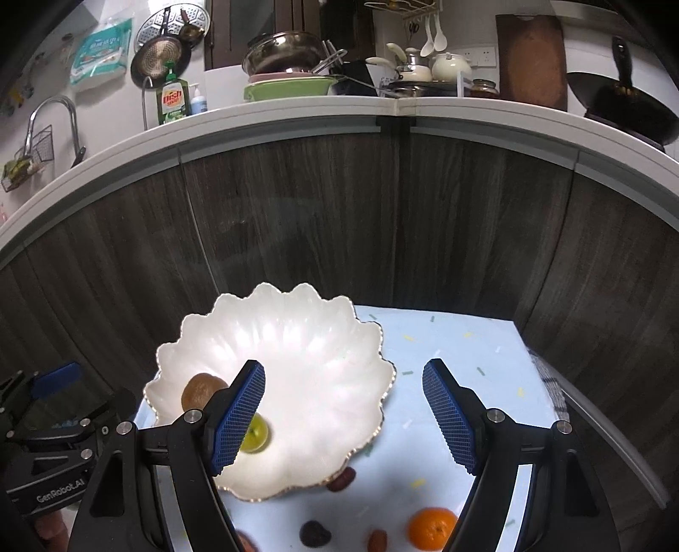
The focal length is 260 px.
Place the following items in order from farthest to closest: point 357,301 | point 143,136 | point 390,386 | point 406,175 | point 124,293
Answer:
point 357,301 > point 406,175 > point 124,293 > point 143,136 > point 390,386

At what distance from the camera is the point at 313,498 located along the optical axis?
19.8 cm

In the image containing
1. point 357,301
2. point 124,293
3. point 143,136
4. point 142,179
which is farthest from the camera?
point 357,301

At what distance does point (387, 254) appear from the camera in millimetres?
664

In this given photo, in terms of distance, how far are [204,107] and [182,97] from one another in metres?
0.09

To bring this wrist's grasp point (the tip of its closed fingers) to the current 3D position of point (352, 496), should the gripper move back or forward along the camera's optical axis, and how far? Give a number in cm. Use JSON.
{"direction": "forward", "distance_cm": 7.0}

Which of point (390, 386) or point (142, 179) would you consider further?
point (142, 179)

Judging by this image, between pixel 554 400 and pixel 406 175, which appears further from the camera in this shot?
pixel 406 175

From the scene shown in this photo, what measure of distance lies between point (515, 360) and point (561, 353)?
115 millimetres

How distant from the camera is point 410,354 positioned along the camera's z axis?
0.34 m

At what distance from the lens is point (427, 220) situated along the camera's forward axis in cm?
52.4

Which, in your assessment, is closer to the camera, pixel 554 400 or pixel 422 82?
pixel 554 400

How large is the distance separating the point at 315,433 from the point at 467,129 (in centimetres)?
49.6

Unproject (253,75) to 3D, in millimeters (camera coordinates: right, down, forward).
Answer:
(-261, -633, 532)

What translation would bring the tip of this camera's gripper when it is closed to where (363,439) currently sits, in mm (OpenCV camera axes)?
(16, 90, 70)

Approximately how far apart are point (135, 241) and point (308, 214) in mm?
342

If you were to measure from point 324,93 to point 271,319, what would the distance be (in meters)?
0.69

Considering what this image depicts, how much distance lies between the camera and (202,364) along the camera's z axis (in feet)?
1.02

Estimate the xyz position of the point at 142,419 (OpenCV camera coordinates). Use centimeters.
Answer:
(-27.1, 17.2, 24.4)

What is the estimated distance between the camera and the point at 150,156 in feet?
0.97

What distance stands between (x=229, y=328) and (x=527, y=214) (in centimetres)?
47.0

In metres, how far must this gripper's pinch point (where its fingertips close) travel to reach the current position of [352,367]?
0.19

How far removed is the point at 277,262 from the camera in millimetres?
523

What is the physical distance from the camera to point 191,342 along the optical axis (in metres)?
0.31

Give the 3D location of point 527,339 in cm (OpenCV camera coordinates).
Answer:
(32.6, 8.4, 37.2)

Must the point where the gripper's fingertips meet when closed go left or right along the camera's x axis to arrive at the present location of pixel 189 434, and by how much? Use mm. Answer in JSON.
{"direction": "left", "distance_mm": 49}

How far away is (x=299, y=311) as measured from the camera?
1.175ft
